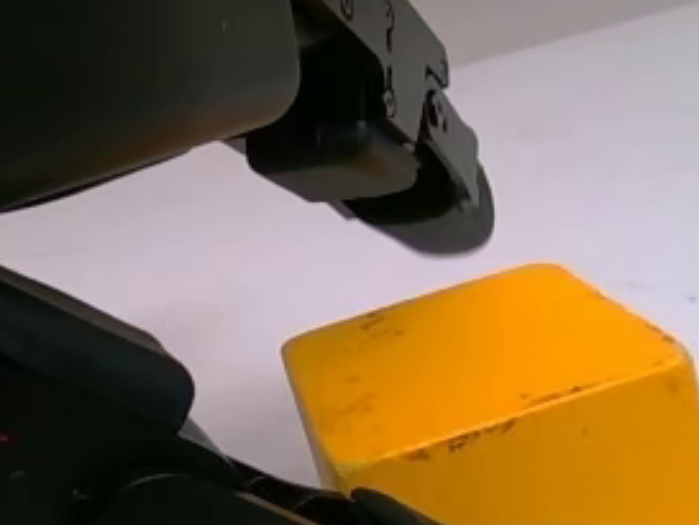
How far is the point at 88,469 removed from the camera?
8.4 centimetres

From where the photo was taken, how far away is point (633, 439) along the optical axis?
13.1 cm

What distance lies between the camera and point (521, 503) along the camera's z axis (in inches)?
4.95

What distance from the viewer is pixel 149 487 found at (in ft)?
0.274

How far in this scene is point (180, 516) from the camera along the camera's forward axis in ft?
0.279
